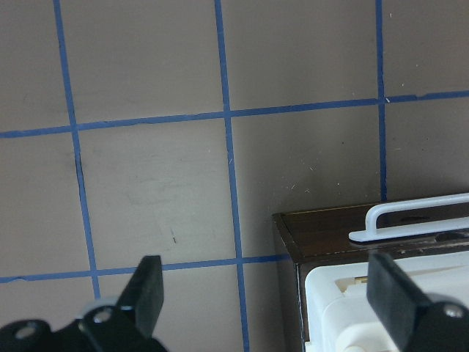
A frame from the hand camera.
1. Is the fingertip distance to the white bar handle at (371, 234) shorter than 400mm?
yep
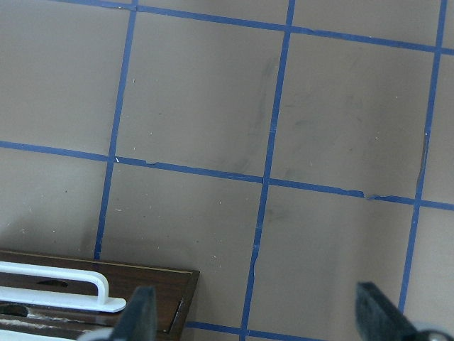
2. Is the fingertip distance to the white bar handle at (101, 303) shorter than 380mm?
yep
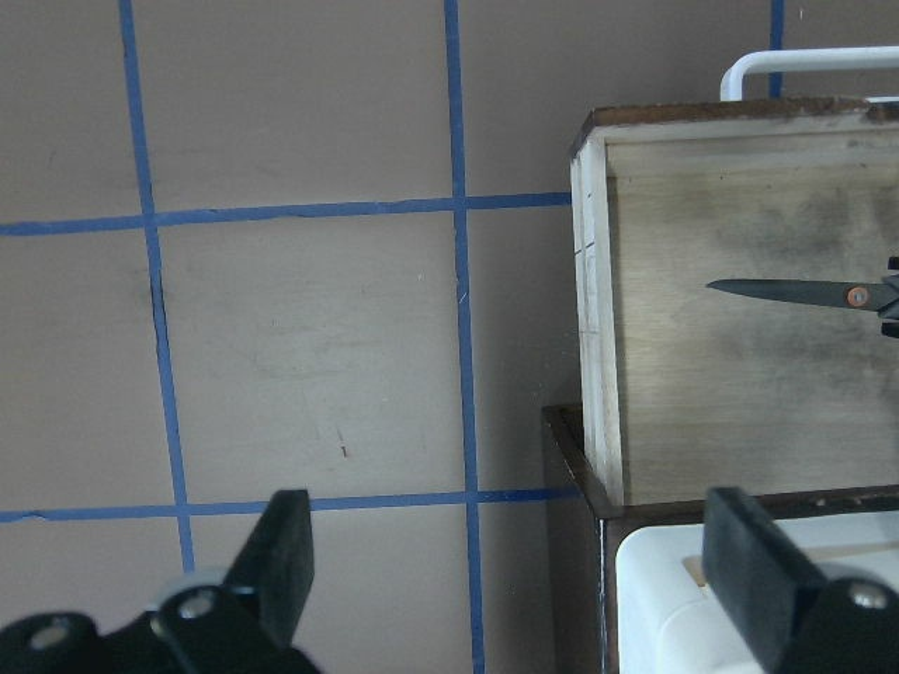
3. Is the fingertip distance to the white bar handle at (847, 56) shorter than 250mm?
nope
